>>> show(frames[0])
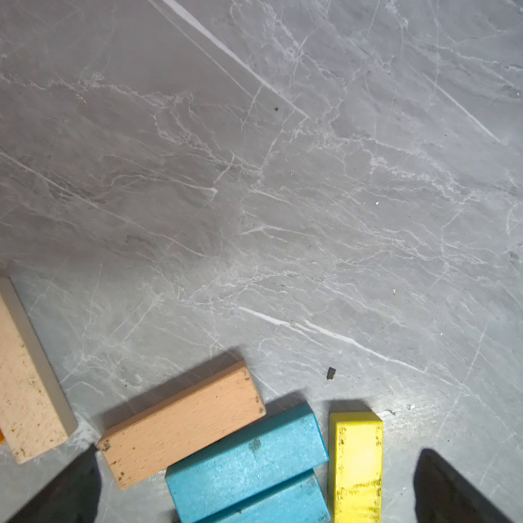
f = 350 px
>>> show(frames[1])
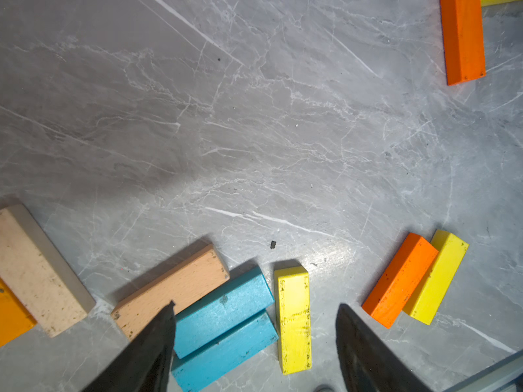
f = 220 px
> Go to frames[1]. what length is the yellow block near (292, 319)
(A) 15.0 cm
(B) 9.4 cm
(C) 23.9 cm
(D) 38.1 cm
B
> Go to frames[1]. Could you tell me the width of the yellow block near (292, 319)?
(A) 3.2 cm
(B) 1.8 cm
A
